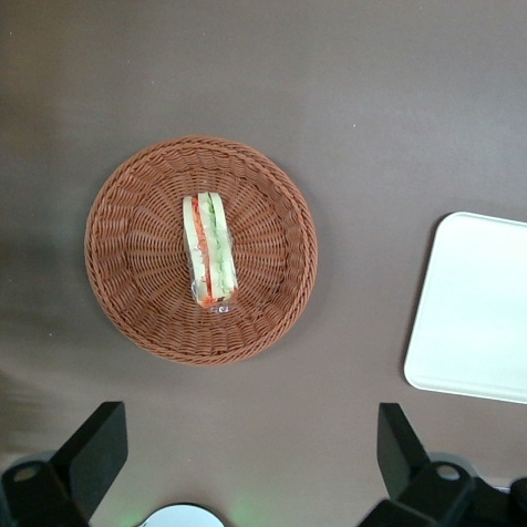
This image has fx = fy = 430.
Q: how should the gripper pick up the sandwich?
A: Grip it lightly across its narrow width so the soft bread and filling don't get squashed.
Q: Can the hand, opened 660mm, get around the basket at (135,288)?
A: yes
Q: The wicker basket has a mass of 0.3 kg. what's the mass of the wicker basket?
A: 0.3 kg
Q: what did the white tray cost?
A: can't tell from the photo
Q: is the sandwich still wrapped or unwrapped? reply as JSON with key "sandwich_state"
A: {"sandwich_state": "wrapped"}
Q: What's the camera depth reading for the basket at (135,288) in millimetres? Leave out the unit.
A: 587
